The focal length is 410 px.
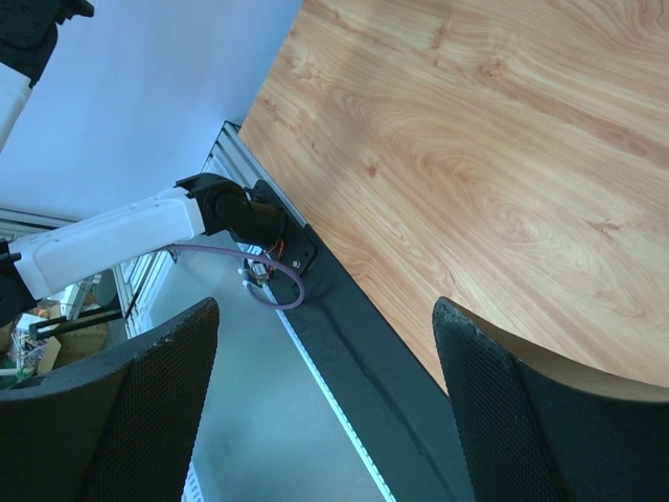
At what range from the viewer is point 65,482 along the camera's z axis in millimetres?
65

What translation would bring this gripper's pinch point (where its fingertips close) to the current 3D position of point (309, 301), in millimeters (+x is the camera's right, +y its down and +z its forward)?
(-25, 50, 393)

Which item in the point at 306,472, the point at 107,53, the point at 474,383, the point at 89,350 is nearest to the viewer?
the point at 474,383

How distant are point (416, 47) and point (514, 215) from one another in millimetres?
247

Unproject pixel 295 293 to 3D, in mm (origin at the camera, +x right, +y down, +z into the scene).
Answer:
(-48, 61, 565)

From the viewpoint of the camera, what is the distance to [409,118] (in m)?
0.472

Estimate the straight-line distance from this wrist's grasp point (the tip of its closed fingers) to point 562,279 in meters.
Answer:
0.264

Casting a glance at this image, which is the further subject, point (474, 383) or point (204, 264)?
point (204, 264)

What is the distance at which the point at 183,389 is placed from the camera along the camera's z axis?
0.360 feet

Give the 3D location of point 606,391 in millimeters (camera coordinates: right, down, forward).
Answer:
(43, 22, 62)

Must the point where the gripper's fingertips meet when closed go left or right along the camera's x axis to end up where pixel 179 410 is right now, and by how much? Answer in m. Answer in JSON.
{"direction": "left", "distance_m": 0.039}

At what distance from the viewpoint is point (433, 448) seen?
38.5 cm

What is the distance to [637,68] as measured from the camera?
0.314m

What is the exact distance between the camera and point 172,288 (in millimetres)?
859

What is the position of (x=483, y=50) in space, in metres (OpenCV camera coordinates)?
(0.158, -0.205, 0.414)

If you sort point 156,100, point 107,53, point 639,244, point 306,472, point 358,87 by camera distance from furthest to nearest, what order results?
point 156,100
point 107,53
point 358,87
point 306,472
point 639,244

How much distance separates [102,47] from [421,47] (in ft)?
1.598

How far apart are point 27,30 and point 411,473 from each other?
53.3 cm

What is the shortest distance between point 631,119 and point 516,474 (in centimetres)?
33.4

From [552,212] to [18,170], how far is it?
2.564ft

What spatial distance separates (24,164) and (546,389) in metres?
0.819

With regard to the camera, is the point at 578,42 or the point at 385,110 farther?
the point at 385,110

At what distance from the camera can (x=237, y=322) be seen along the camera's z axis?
660mm

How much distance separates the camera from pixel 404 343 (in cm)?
43.2

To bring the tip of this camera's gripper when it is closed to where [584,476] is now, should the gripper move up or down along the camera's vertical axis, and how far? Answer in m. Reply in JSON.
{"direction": "down", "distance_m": 0.017}

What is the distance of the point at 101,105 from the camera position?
26.27 inches

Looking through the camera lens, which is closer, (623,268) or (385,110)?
(623,268)
